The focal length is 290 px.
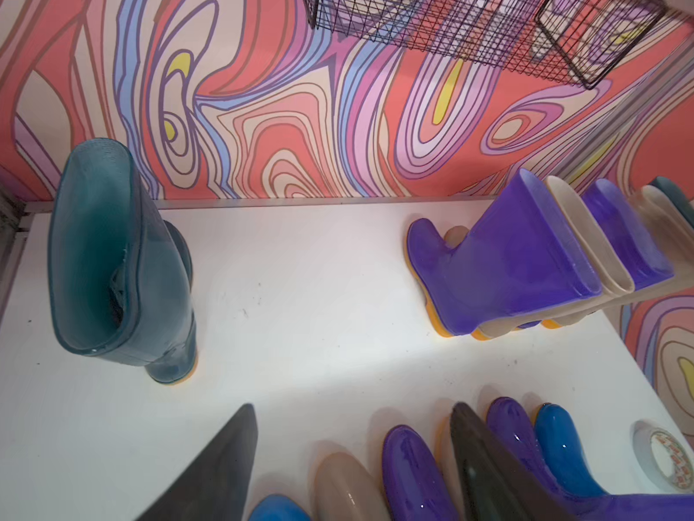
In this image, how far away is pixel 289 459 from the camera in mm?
403

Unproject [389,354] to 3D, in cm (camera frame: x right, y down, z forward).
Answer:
(7.5, 15.3, 50.9)

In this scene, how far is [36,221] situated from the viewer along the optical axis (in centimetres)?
47.7

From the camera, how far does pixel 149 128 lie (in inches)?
18.04

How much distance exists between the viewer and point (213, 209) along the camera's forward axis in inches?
22.30

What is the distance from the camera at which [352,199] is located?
689 millimetres

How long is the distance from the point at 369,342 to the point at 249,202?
0.359 meters

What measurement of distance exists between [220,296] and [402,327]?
32.3 centimetres

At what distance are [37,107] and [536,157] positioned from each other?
3.210 feet

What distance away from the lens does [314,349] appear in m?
0.483

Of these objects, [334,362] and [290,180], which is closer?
[334,362]

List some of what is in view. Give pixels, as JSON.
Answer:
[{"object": "lone boot", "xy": [115, 252]}]

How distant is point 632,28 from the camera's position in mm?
505

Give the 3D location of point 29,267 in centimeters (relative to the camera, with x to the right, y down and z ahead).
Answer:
(-47.2, 1.0, 44.3)

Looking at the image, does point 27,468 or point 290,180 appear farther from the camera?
point 290,180

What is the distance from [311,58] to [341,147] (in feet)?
0.541

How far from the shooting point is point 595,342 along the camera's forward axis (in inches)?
24.92

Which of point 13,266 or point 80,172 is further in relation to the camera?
point 13,266
